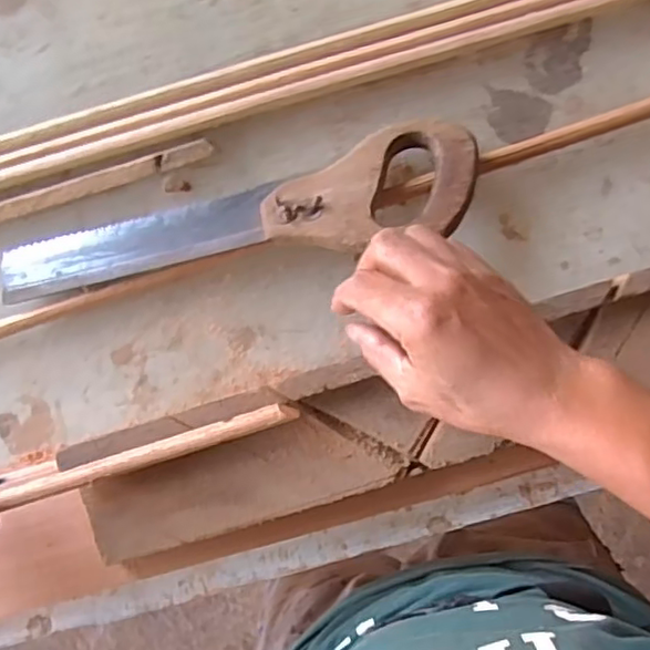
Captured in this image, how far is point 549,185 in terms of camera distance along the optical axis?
0.53 meters

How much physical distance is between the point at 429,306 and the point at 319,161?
0.707 feet

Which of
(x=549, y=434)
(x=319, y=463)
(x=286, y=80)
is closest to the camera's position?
(x=549, y=434)

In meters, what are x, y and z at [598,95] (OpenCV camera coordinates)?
(0.210, -0.175, 0.545)

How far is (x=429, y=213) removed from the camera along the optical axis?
0.47m

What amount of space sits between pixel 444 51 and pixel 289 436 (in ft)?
0.99

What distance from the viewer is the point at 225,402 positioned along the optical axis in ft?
1.49

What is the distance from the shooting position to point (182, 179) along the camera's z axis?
0.52m

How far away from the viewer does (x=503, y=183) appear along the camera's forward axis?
1.751 feet

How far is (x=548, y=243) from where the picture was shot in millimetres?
538

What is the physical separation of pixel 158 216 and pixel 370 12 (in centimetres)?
22.4

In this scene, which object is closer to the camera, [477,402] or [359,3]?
[477,402]

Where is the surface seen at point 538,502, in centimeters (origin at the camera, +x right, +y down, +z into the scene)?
(16.5, 13.7, 52.8)

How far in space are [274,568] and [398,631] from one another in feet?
0.48

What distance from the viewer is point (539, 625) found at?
1.186 feet

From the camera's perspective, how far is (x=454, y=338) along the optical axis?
0.36 meters

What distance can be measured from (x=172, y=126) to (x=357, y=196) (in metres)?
0.15

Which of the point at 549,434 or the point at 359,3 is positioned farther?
the point at 359,3

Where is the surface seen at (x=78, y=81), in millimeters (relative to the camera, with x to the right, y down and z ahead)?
(-192, -188, 539)

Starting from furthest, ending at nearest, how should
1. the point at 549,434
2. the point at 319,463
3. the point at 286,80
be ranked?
1. the point at 286,80
2. the point at 319,463
3. the point at 549,434

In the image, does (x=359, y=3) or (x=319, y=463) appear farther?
(x=359, y=3)

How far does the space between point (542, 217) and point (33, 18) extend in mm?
425

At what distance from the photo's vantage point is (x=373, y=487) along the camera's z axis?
1.531 feet
